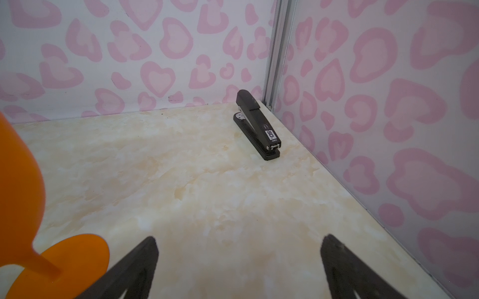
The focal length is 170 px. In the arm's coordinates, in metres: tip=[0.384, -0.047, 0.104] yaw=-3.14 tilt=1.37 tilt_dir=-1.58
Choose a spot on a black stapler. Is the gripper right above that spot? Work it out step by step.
Black stapler: pixel (259, 124)
Spot straight below the gripper: (231, 296)
Gap right in the picture ≈ 0.044 m
Gap up in the picture ≈ 0.218 m
Picture right, in the arm's axes = (cos(yaw), sin(yaw)) = (cos(-3.14), sin(-3.14)) = (-1.000, -0.002)
Picture up, in the arm's axes = (-sin(yaw), cos(yaw)) = (0.002, -1.000)
Move = gap right × picture right + gap up × picture up = 0.044 × (-1.000, -0.002) + 0.218 × (0.002, -1.000) = (-0.044, -0.218) m
New position = tip + move = (0.384, -0.047) + (-0.044, -0.218) = (0.340, -0.265) m
Distance to move = √((-0.044)² + (-0.218)²) = 0.222 m
Lined up (within 0.02 m)? 0.222 ≥ 0.02, so no
